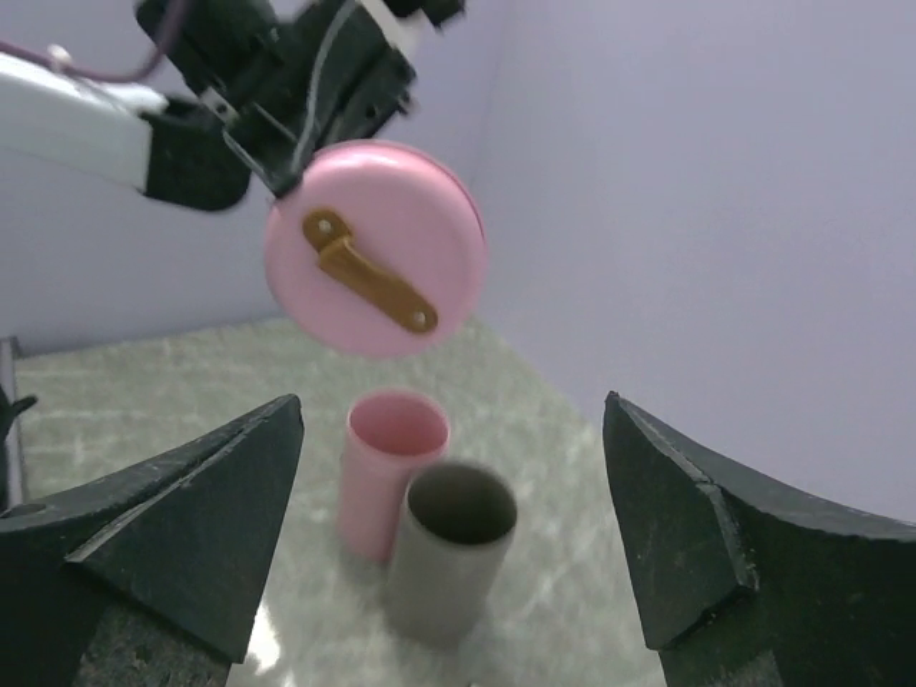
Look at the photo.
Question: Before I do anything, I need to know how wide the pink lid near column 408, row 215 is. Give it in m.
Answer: about 0.099 m

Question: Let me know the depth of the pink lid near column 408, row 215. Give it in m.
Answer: about 0.250 m

